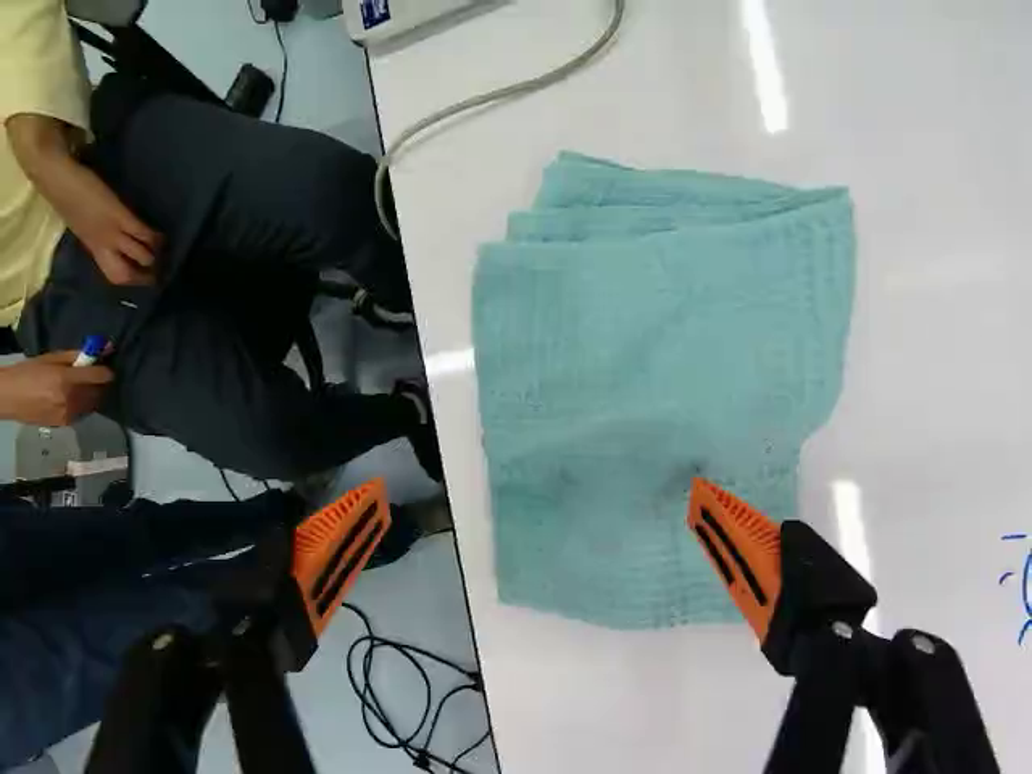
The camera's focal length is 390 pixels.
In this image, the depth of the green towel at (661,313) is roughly 19.8 cm.
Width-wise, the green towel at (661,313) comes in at 18.0 cm.
